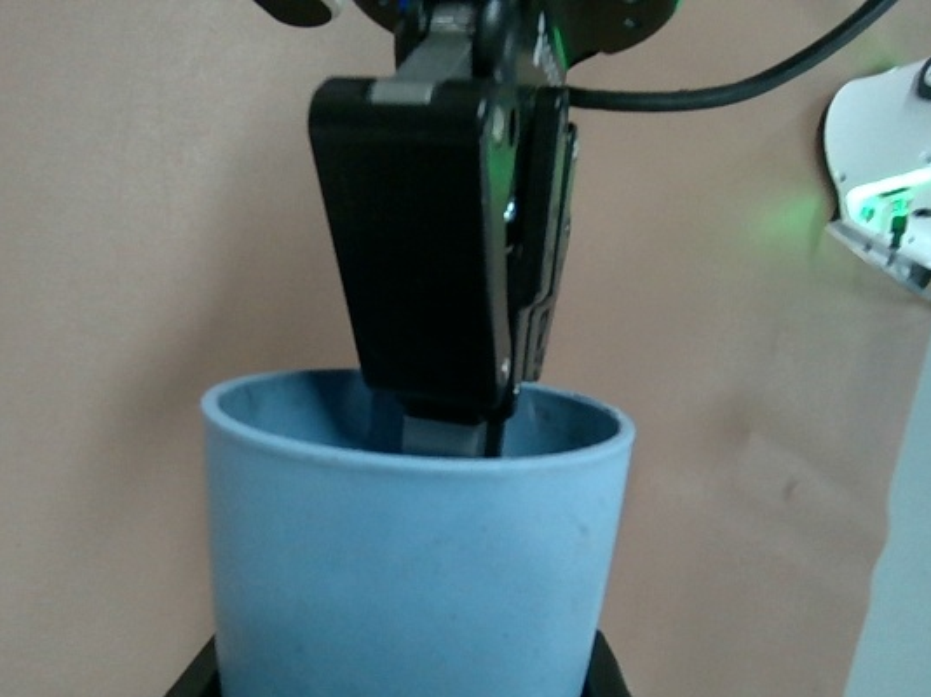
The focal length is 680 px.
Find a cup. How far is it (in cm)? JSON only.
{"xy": [407, 600], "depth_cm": 9.9}
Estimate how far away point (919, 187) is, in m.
0.631
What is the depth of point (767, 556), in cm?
65.4
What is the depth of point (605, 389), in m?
0.576
